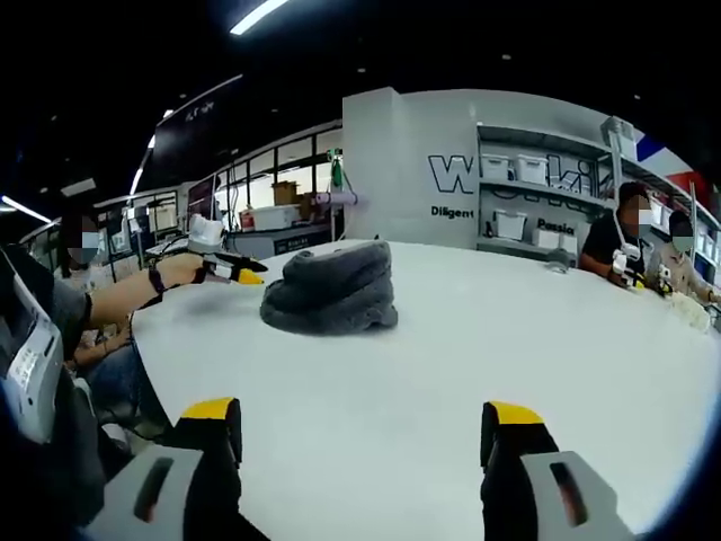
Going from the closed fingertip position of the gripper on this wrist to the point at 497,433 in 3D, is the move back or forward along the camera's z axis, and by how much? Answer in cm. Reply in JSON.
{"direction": "back", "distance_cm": 5.8}

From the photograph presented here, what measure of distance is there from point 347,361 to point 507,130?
269.4 centimetres

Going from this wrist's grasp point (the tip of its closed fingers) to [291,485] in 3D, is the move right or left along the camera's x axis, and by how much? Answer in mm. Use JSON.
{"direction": "left", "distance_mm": 64}

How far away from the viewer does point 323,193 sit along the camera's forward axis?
2.470 m

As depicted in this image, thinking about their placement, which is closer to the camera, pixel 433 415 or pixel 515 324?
pixel 433 415

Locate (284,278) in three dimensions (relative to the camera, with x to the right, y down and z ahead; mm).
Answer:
(-127, -19, 376)

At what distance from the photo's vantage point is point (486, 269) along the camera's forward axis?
27.46 inches

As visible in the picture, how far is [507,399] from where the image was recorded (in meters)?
0.199

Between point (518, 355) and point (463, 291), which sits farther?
point (463, 291)

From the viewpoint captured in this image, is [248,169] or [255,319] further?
[248,169]

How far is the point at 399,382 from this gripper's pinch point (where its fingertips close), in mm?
132

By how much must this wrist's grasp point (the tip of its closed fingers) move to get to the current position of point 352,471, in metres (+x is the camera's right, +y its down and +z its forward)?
(-0.019, 0.084, 0.016)

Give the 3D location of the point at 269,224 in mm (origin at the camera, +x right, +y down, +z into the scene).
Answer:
(-979, -697, 2326)

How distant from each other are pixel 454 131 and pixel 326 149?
2277 millimetres

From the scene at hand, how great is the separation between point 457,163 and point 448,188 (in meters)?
0.362

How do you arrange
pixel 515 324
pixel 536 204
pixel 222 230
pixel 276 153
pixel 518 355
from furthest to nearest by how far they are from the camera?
pixel 276 153, pixel 536 204, pixel 222 230, pixel 515 324, pixel 518 355

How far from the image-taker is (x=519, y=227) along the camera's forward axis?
2.016 m

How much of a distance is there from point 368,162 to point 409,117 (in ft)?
2.869

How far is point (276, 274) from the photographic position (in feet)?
2.238

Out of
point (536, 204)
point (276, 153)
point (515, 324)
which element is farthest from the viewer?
point (276, 153)

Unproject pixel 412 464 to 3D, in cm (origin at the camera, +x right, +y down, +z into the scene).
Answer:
(4.0, 13.7, 14.7)

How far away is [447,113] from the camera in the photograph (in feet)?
7.542

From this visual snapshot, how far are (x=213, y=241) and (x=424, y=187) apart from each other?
114.17 inches

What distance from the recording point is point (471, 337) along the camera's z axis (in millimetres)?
325

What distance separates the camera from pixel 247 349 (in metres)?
0.305

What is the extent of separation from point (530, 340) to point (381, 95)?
11.330 ft

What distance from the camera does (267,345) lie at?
32.0 centimetres
